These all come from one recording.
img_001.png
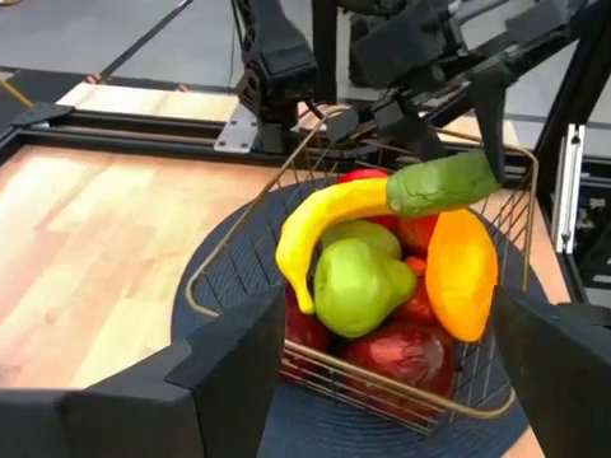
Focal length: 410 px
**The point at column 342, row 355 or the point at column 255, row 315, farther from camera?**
the point at column 342, row 355

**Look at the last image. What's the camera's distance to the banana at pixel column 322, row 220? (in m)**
approx. 0.351 m

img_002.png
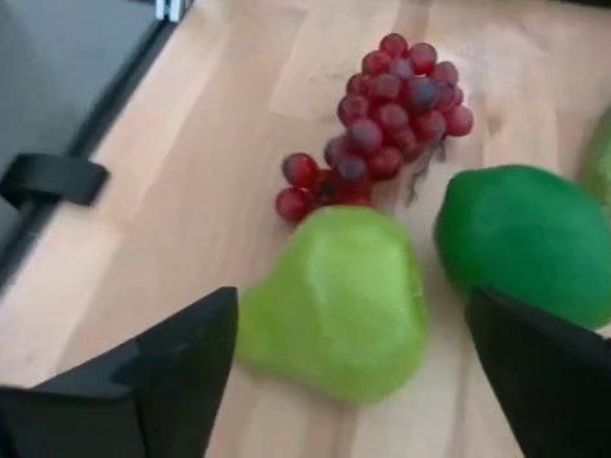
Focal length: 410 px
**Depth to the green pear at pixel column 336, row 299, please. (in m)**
approx. 0.141 m

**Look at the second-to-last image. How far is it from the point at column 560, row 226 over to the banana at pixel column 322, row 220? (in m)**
approx. 0.308 m

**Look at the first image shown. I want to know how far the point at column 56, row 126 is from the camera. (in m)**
approx. 0.637 m

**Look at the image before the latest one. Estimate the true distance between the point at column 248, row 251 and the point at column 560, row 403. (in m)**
approx. 0.412 m

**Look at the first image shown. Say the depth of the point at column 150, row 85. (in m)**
approx. 2.495 m

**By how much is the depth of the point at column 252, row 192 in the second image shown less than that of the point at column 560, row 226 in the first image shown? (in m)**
0.222 m

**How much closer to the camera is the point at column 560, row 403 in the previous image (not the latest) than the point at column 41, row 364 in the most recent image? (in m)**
0.118 m

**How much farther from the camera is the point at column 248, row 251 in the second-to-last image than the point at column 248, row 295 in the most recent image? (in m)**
0.296 m

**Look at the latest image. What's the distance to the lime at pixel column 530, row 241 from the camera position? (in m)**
approx. 0.158 m

